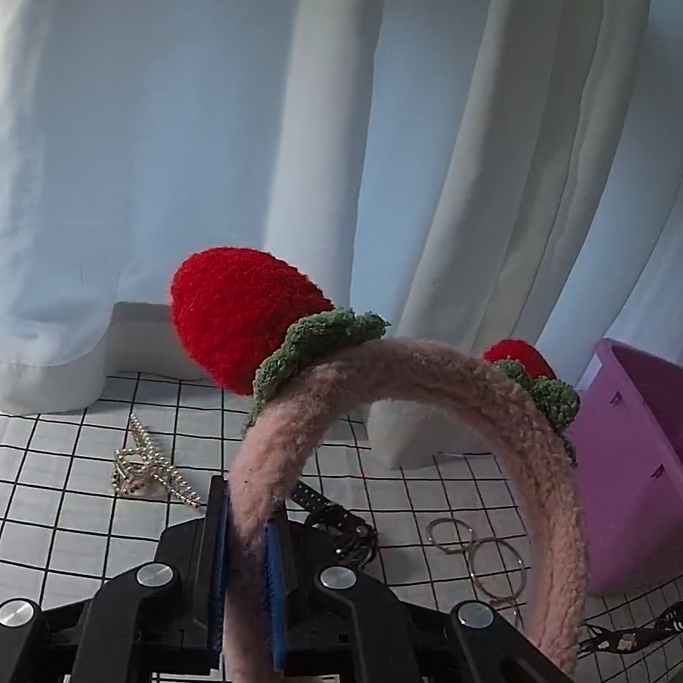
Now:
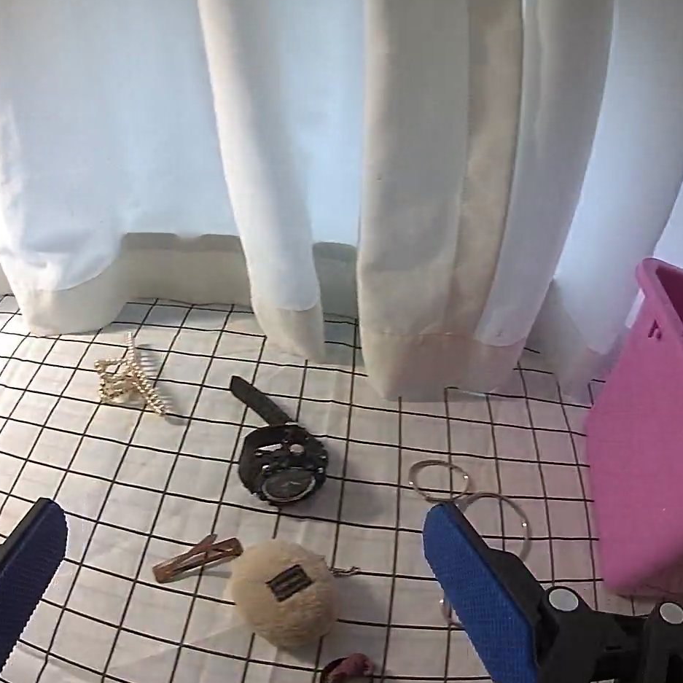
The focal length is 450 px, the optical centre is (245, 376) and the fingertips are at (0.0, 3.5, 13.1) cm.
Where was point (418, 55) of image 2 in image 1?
[493, 181]
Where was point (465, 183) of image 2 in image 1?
[495, 288]
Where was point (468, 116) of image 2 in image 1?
[512, 234]
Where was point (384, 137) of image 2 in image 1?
[451, 245]
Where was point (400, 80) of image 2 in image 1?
[475, 201]
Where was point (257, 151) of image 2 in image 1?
[336, 243]
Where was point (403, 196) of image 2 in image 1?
[446, 296]
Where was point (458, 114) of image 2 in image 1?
[505, 231]
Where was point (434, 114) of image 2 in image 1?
[490, 231]
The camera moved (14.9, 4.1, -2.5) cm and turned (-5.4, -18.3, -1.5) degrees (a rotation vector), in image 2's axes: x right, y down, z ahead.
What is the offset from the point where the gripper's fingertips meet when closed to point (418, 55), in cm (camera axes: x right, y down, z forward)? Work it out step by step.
Same point in image 1: (493, 181)
Lens distortion: too large to triangulate
Depth by eye ≈ 20.7 cm
Right of the camera ≈ 10.5 cm
Down from the camera ≈ -19.6 cm
Offset = (right, down, depth) - fingertips = (10.5, -19.6, 20.7) - (0.0, 3.5, 13.1) = (10.5, -23.1, 7.6) cm
Would the fingertips close on that exact spot? no
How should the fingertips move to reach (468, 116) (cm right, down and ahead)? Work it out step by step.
Same point in image 1: (512, 234)
Lens distortion: too large to triangulate
Depth by eye ≈ 23.0 cm
Right of the camera ≈ 14.5 cm
Down from the camera ≈ -16.9 cm
Offset = (right, down, depth) - fingertips = (14.5, -16.9, 23.0) - (0.0, 3.5, 13.1) = (14.5, -20.4, 9.9) cm
Would the fingertips close on that exact spot? no
